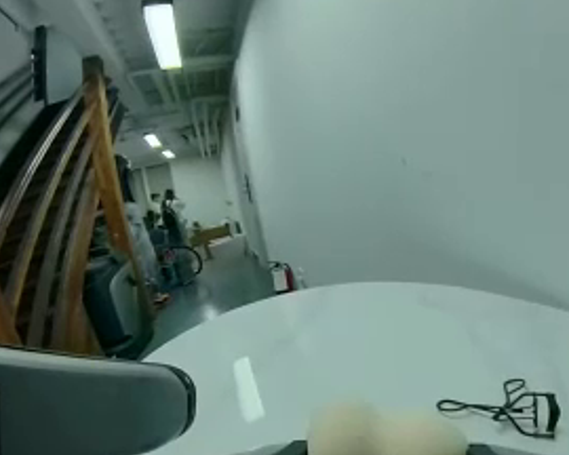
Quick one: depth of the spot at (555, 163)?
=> around 299 mm
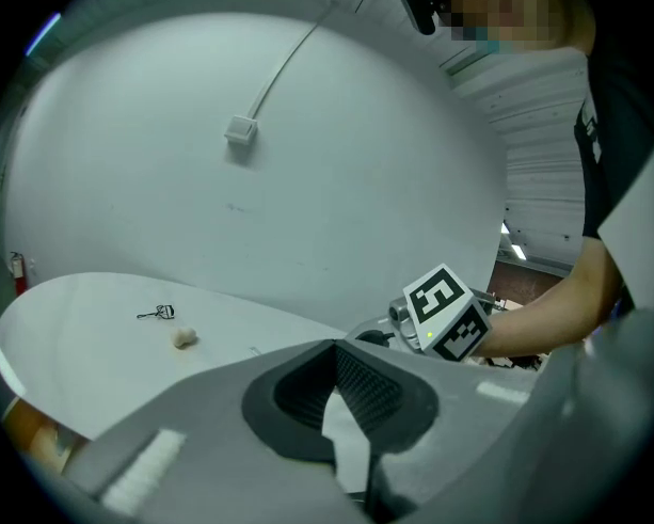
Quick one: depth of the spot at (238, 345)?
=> around 329 mm
